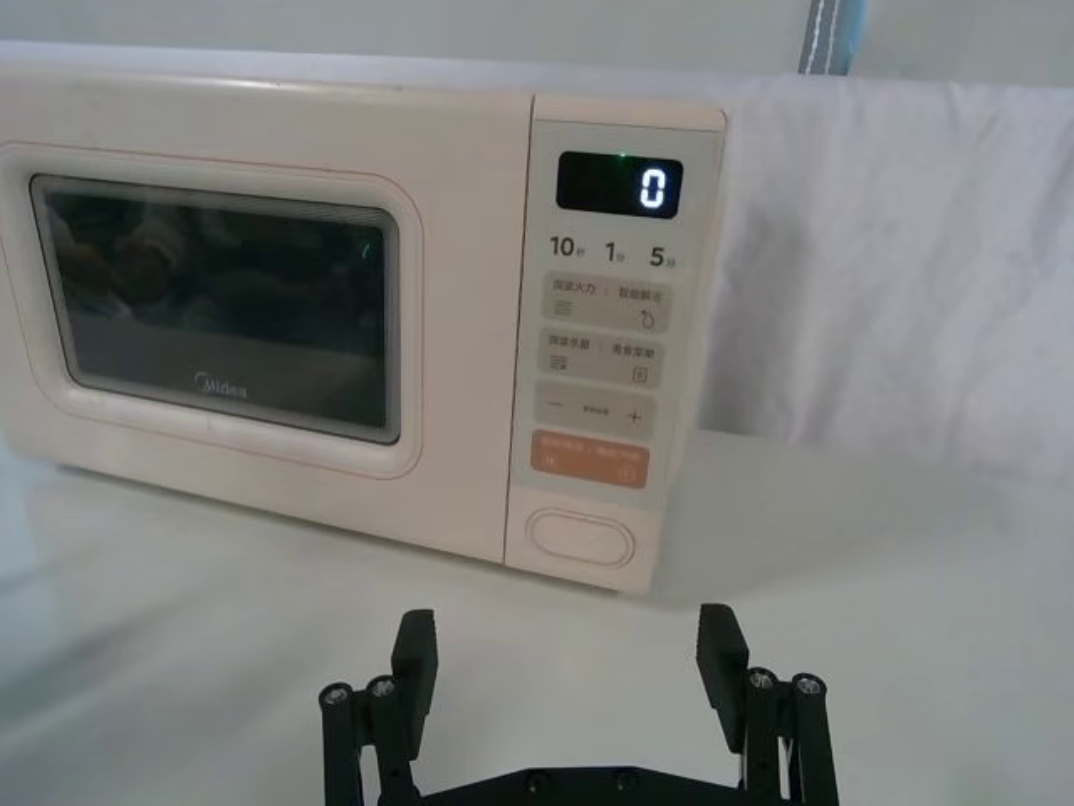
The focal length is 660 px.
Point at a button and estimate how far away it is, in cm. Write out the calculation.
Position in the image: (588, 538)
Endpoints: (528, 526), (633, 548)
Span in the image = √((633 − 528)² + (548 − 526)²) = 107 px
Real span ≈ 5.6 cm
Distance from the camera = focal length × real span / span in the image = 660 × 5.6 / 107 = 34.5 cm
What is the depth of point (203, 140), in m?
0.319
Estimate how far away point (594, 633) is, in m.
0.342
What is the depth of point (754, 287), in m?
0.625
